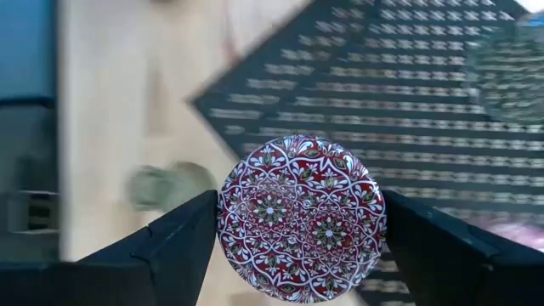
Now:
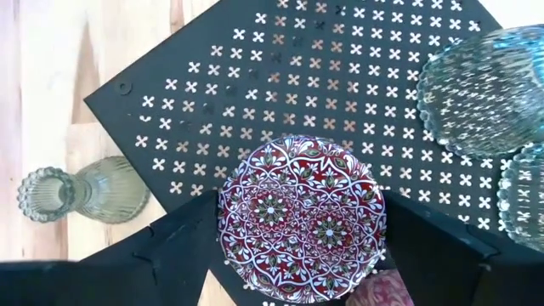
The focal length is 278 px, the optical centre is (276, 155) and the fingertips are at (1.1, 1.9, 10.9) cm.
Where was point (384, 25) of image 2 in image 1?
[429, 23]
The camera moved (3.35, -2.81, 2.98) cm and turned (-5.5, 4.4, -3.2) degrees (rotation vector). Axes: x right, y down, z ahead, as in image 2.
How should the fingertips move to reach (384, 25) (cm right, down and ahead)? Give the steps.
Same point in image 1: (429, 23)
Lens distortion: small
Without the rotation = (429, 23) rotated by (5.5, -4.4, 3.2) degrees = (417, 3)
Disparity in x = 417 - 384 = 33 px
Pixels from centre = 417 - 276 = 141 px
Depth = (focal length * move right - pixels from centre * move ahead) / disparity = (278 * 3.35 - 141 * 2.98) / 33 = (931.3 - 420.18) / 33 = 511.12 / 33 = 15.5 cm
Right of the camera = (x - centre x) * depth / focal length = (384 - 276) * 15.5 / 278 = 6.0 cm
Down from the camera = (y - centre y) * depth / focal length = (25 - 155) * 15.5 / 278 = -7.2 cm
From the fingertips = (right, down, depth) - fingertips = (6.0, -7.2, 15.5) - (1.1, 1.9, 10.9) = (4.9, -9.1, 4.6) cm
If I closed now, would that point be between the fingertips? no
